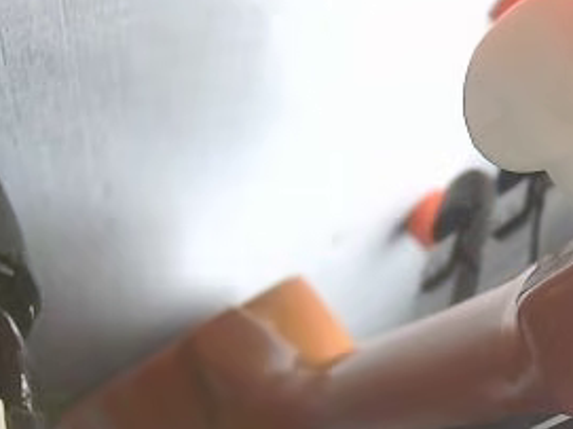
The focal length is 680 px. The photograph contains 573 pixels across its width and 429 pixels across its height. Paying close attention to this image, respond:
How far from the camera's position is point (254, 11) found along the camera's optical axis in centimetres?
17.6

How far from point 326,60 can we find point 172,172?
0.177ft

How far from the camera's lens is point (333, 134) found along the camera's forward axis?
23.5 centimetres

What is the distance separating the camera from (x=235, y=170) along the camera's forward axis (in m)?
0.217

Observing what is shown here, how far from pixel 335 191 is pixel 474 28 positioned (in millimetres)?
79

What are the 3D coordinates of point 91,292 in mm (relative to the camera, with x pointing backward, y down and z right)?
(-218, 24, -56)

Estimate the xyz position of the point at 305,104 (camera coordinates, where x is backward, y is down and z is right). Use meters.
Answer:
(-0.215, -0.033, 0.006)

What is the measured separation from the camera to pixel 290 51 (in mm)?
193

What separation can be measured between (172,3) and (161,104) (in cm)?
2.7

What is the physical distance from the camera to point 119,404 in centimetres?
16.7

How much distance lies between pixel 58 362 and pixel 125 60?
0.373ft

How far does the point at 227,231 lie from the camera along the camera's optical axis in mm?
240

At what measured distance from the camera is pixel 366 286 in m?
0.367

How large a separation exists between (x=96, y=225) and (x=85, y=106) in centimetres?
4.1

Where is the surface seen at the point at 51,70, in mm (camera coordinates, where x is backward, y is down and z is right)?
(-155, -29, -46)

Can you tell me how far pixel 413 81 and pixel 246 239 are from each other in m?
0.081

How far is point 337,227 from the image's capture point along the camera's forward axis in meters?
0.292

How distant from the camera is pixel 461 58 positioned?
0.254 m
